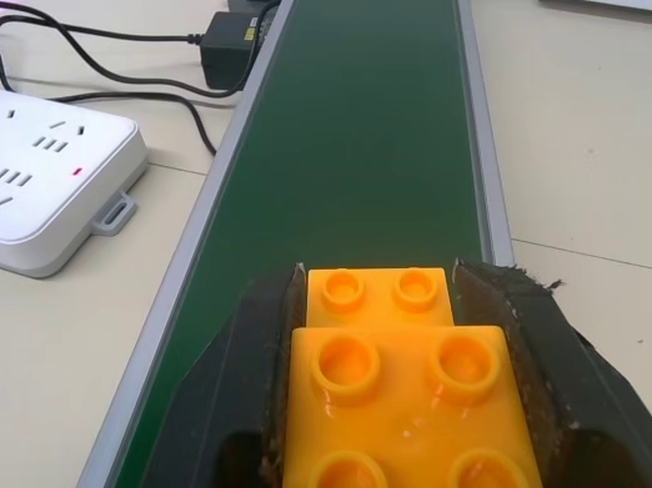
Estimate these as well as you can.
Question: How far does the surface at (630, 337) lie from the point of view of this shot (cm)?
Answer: Estimated at 20.3cm.

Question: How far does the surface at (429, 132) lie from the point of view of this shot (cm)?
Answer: Estimated at 18.3cm.

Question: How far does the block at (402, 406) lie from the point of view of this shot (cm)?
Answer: Estimated at 7.1cm.

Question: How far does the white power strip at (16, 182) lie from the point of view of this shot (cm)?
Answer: Estimated at 23.3cm.

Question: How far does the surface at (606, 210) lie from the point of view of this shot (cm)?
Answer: Estimated at 25.4cm.

